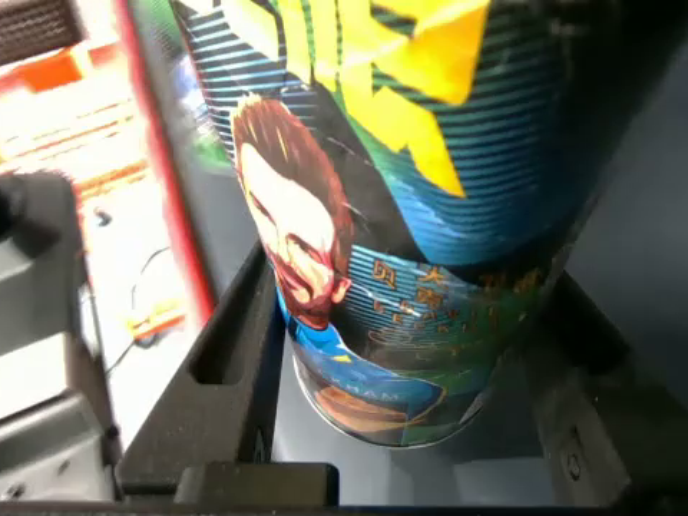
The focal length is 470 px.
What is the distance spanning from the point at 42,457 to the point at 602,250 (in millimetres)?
398

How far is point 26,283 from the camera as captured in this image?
0.431 meters

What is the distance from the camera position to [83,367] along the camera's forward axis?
37.5 cm

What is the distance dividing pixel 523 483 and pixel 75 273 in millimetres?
412

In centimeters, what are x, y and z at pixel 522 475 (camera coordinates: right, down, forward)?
(6.9, 8.3, 17.8)

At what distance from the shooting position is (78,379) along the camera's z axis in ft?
1.185

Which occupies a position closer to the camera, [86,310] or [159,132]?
[159,132]

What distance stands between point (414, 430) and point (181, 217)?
215mm

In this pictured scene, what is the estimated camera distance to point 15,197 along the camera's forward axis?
1.545 ft

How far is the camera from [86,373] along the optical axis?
1.225ft

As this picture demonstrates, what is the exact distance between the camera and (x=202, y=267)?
0.256 m

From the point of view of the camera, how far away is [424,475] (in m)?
0.182

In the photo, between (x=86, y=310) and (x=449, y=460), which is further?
(x=86, y=310)

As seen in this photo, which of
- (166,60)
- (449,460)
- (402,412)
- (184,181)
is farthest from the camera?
(166,60)

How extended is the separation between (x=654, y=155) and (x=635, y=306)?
10.8 centimetres

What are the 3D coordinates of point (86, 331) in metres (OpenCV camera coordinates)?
(-0.217, 0.062, 0.411)

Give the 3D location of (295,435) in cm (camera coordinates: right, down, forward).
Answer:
(-2.0, 7.4, 19.9)

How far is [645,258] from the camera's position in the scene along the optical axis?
22.8 cm

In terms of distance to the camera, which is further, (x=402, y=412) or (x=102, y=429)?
(x=102, y=429)

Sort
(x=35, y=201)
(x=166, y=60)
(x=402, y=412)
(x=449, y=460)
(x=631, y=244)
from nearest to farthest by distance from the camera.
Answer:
(x=402, y=412)
(x=449, y=460)
(x=631, y=244)
(x=166, y=60)
(x=35, y=201)

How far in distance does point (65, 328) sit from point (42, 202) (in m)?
0.158

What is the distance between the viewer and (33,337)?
0.395 m

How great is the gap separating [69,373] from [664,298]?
385 millimetres
